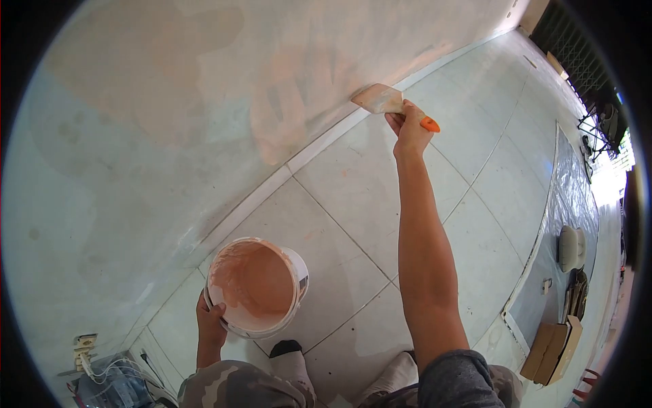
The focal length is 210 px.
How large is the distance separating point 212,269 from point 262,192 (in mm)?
262

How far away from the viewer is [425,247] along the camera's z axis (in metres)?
0.268

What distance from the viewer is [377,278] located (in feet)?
1.701

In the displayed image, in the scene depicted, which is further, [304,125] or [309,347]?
[309,347]

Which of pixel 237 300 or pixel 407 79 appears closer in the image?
pixel 237 300

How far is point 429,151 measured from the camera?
22.87 inches

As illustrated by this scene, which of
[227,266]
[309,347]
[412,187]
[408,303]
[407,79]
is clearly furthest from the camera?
[407,79]

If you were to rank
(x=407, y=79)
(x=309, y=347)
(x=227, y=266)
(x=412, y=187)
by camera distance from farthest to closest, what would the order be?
(x=407, y=79) → (x=309, y=347) → (x=227, y=266) → (x=412, y=187)

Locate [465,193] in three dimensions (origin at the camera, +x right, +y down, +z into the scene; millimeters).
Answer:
(459, -74, 544)

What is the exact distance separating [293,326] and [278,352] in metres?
0.089

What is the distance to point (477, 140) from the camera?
574 mm

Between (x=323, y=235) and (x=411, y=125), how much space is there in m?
0.346

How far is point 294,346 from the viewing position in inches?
18.89

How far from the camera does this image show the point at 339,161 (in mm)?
588

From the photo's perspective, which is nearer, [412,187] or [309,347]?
[412,187]

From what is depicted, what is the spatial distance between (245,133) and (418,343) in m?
0.406

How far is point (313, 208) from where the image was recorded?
566 millimetres

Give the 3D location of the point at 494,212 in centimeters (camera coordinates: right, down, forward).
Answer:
(58.4, -1.3, 52.5)

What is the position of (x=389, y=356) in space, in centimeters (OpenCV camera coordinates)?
(19.6, 39.4, 47.0)

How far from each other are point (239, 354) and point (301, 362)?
7.22 inches

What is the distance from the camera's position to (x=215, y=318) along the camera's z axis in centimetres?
32.3

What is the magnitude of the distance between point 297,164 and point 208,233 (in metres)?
0.303

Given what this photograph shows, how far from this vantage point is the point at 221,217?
0.466 metres
